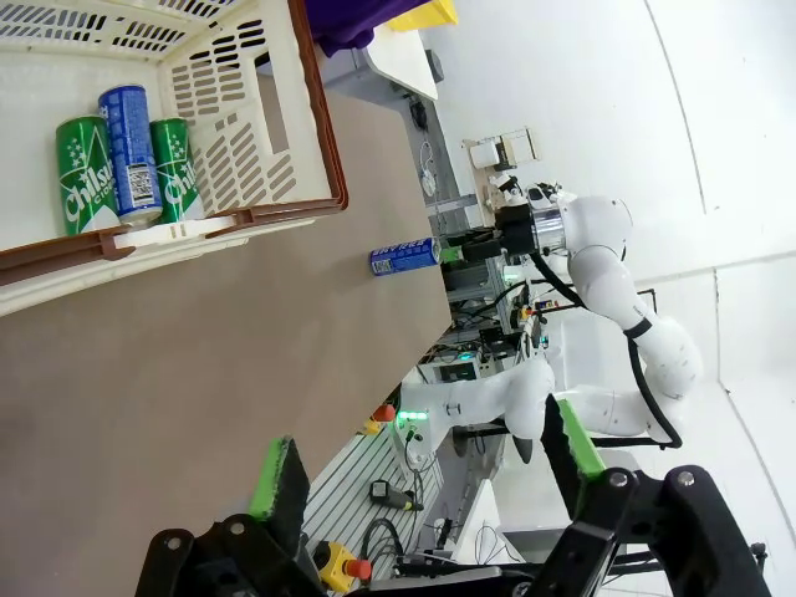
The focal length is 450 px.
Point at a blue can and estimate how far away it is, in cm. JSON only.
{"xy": [418, 254], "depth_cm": 81.9}
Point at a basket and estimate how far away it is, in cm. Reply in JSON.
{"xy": [194, 52], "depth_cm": 40.5}
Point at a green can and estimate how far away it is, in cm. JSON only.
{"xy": [180, 195], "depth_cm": 40.0}
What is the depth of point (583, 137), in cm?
377.3
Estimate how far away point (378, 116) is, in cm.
100.0
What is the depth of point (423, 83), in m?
1.403
